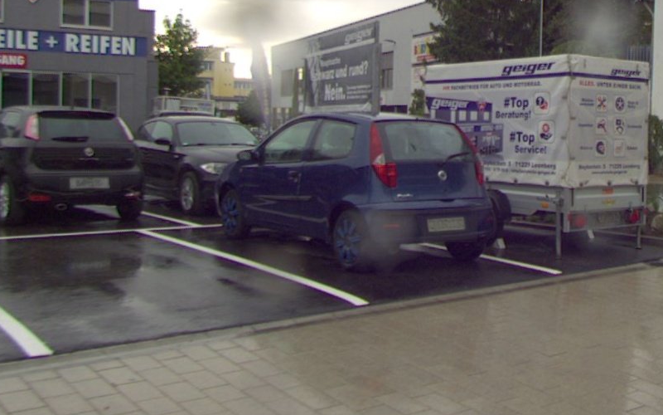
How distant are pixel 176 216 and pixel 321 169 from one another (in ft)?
13.9

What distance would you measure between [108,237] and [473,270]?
13.6ft

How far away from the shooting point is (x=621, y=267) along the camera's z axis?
26.6 feet

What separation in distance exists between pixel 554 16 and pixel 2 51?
974 inches

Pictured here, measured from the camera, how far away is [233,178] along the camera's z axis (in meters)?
9.67

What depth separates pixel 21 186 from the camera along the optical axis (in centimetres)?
1065

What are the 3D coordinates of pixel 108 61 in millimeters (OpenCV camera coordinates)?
(-10343, -6722, 40613)

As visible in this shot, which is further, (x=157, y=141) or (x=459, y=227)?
(x=157, y=141)

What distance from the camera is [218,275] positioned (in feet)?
24.6

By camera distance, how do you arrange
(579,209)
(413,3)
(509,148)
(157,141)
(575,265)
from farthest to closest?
(413,3) > (157,141) > (509,148) > (579,209) > (575,265)

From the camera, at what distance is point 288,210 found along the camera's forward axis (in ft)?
28.7

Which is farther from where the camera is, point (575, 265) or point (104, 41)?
point (104, 41)

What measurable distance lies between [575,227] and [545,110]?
128 cm

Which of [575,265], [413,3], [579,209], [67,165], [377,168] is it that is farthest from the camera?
[413,3]

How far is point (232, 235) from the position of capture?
9.67 metres

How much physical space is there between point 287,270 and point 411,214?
122cm

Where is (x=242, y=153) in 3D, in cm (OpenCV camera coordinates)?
(-94, -58, 924)

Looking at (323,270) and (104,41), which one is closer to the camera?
(323,270)

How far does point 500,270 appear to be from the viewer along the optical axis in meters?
7.81

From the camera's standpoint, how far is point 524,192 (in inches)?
363

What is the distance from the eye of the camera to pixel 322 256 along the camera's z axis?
8.42 m

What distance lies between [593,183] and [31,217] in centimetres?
709

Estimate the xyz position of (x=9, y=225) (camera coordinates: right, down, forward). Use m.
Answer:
(-3.80, 0.18, 10.66)
